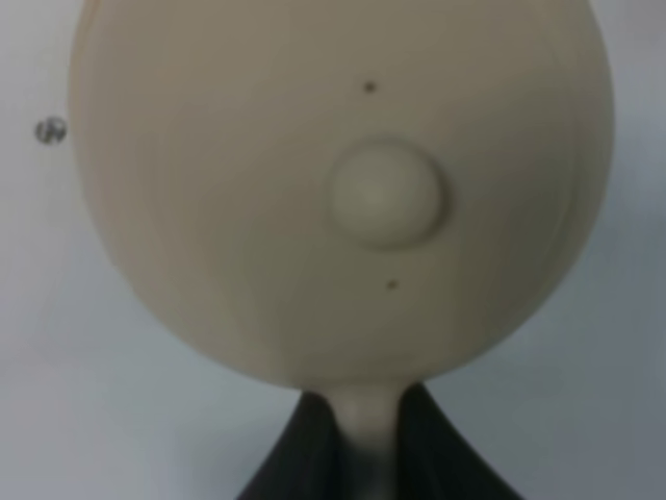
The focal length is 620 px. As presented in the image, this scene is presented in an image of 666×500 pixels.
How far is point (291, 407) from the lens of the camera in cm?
16.3

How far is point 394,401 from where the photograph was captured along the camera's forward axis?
0.351 feet

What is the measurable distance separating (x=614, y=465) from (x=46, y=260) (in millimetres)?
166

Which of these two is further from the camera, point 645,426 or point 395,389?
point 645,426

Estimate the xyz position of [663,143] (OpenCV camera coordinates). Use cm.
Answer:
(8.2, -2.7, 15.6)

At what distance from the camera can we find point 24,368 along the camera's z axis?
0.148 meters

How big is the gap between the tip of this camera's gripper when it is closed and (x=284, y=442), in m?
0.028

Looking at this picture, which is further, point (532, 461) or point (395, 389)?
point (532, 461)

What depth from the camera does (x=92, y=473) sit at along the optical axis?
0.160 meters

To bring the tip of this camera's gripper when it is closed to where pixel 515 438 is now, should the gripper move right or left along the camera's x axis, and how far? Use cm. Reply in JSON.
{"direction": "right", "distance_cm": 4.7}

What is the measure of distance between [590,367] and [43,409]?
143mm

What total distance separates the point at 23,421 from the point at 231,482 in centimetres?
5.4

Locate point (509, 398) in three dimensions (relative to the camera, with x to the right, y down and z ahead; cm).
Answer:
(4.9, 4.0, 17.3)

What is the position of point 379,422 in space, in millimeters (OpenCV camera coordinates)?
(8, 28, 106)

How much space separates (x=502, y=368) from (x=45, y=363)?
4.53 inches

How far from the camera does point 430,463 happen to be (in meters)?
0.087

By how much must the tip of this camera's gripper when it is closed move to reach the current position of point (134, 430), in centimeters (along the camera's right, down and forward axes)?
(-5.4, 1.3, 3.8)

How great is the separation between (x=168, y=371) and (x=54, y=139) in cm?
6.0

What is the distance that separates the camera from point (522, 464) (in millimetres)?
181

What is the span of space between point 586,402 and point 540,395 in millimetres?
15

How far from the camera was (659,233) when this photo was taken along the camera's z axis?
0.164m

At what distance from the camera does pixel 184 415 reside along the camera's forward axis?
15.9 cm

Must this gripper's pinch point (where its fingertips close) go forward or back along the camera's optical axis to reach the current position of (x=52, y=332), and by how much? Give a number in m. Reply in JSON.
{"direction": "forward", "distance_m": 0.026}

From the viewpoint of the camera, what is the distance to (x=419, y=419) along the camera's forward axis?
0.324 ft

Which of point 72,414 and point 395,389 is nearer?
point 395,389
